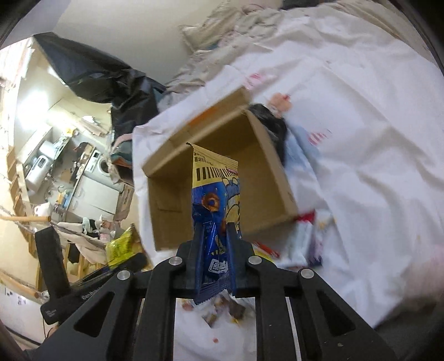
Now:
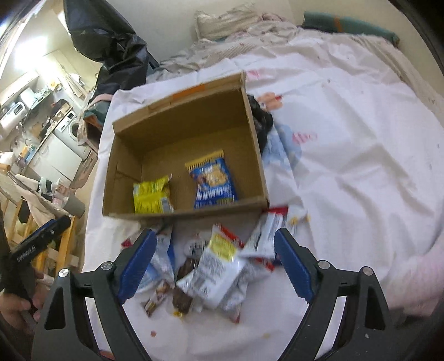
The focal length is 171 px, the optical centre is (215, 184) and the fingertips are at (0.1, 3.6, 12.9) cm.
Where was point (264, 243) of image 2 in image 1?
[296, 252]
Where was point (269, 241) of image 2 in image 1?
[300, 250]
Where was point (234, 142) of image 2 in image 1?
[255, 160]
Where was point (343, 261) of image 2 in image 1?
[371, 257]
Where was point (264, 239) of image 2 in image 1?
[296, 248]
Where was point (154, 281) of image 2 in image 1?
[212, 297]
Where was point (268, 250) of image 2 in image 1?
[300, 258]
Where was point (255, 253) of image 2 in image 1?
[290, 262]
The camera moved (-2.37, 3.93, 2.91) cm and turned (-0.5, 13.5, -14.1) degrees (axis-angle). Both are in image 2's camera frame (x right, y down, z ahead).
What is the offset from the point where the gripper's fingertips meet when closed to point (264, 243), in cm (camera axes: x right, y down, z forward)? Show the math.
Same point in image 1: (296, 252)
Lens distortion: too large to triangulate
Depth by eye ≈ 19.1 cm
Right of the camera ≈ 6.0 cm
Down from the camera ≈ 7.0 cm
Offset = (right, down, depth) - fingertips = (6.0, 7.0, 19.1) - (0.1, 3.6, 12.9) = (5.9, 3.4, 6.2) cm
Would the fingertips close on that exact spot? no
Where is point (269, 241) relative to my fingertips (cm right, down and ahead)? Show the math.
Same point in image 1: (300, 250)
Lens distortion: too large to triangulate
Depth by eye ≈ 19.3 cm
Right of the camera ≈ 6.6 cm
Down from the camera ≈ 6.9 cm
Offset = (right, down, depth) - fingertips = (6.6, 6.9, 19.3) - (0.1, 3.6, 12.9) = (6.5, 3.3, 6.4) cm
Would the fingertips close on that exact spot? no
